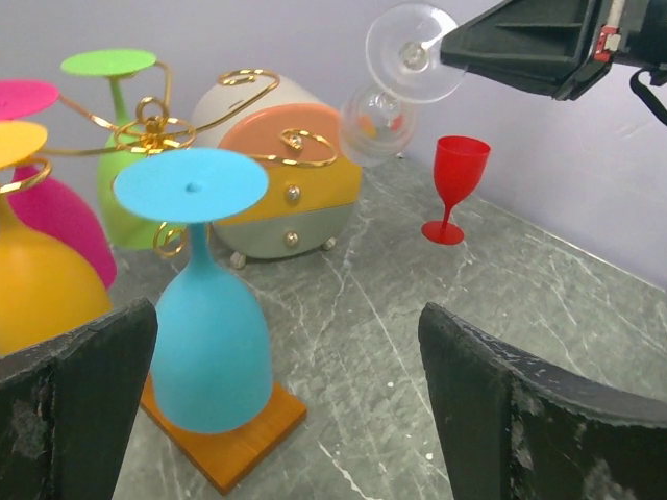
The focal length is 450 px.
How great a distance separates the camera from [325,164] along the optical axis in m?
0.631

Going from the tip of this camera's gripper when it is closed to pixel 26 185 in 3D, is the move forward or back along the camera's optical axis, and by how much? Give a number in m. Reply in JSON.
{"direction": "forward", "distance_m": 0.077}

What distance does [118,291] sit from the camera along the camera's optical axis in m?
0.634

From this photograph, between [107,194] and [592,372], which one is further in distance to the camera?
[592,372]

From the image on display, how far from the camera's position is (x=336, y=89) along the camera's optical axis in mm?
900

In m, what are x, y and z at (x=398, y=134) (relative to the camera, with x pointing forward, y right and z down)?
(0.335, 0.047, -0.085)

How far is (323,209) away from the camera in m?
0.680

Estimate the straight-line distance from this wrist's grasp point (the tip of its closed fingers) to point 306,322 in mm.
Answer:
476

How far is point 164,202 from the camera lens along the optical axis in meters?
0.209

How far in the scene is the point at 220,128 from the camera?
1.893ft

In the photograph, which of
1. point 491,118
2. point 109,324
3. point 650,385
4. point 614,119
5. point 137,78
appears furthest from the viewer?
point 491,118

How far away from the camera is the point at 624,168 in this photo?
77.0cm

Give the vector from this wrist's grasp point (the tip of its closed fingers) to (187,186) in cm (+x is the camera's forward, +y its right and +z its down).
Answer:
(7.6, -5.9, -5.0)

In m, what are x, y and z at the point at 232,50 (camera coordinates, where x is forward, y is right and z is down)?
(0.718, -0.163, -0.323)

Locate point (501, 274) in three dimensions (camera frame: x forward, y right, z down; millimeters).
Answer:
(737, 268, 39)

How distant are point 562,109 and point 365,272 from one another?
46.0 centimetres

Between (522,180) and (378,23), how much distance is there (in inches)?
27.84

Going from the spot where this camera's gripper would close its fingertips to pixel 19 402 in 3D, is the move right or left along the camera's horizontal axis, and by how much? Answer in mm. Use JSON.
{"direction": "left", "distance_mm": 38}

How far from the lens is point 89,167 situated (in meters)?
0.659

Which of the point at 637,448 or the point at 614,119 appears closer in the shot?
the point at 637,448

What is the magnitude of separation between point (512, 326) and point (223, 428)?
1.559 ft

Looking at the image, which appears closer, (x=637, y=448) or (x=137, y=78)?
(x=637, y=448)

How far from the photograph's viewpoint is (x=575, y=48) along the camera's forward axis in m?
0.274

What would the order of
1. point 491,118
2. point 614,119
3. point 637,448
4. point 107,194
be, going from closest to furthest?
point 637,448
point 107,194
point 614,119
point 491,118

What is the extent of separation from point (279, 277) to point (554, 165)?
0.553 metres

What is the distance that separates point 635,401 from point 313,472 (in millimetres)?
431

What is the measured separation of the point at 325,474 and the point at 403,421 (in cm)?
10.9
